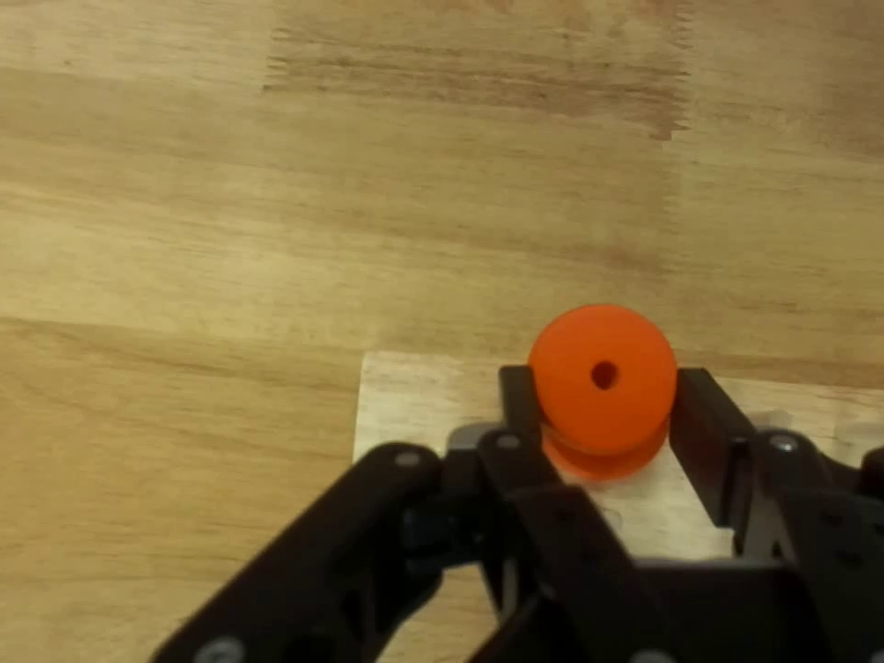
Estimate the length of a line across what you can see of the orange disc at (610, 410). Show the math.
Real size ≈ 4.4 cm
Opposite edges: (592, 305), (622, 475)
Apparent size = √((622 − 592)² + (475 − 305)²) = 173 px
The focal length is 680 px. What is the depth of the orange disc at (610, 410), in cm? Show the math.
Depth = focal length × real size / apparent size = 680 × 4.4 / 173 = 17.3 cm
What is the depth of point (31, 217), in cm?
19.9
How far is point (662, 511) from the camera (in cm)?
19.3
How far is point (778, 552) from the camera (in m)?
0.097
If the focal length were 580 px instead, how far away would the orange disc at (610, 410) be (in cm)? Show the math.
Depth = focal length × real size / apparent size = 580 × 4.4 / 173 = 14.8 cm
